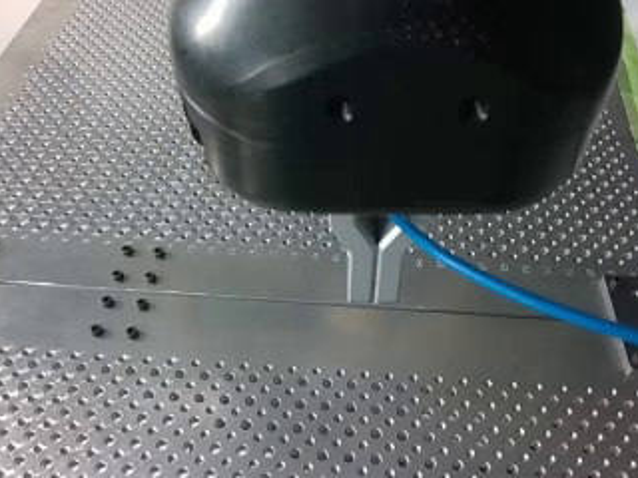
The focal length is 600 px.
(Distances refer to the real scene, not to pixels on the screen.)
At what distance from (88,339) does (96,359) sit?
2.0 centimetres

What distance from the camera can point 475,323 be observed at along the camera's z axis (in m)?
0.53

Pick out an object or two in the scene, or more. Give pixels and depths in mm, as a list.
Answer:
- smooth strip [230, 309]: 535 mm

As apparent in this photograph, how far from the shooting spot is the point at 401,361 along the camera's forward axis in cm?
50.0

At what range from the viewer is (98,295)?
0.54m

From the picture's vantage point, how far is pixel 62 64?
78.8cm

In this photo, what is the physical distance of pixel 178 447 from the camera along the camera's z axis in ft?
1.47

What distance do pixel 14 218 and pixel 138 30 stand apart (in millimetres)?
362

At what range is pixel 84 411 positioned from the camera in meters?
0.47

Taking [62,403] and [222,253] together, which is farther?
[222,253]

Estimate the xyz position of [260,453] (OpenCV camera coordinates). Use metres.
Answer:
(-0.044, 0.159, 0.447)

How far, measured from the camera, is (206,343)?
51.0 cm

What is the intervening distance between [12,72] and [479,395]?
67.7cm

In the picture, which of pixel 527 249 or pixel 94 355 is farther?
pixel 527 249

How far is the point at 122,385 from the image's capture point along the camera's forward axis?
19.04 inches

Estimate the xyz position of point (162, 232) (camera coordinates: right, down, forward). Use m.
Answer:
(-0.153, -0.007, 0.595)

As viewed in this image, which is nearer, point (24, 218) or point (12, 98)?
point (24, 218)

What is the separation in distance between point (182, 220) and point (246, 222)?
0.06 meters
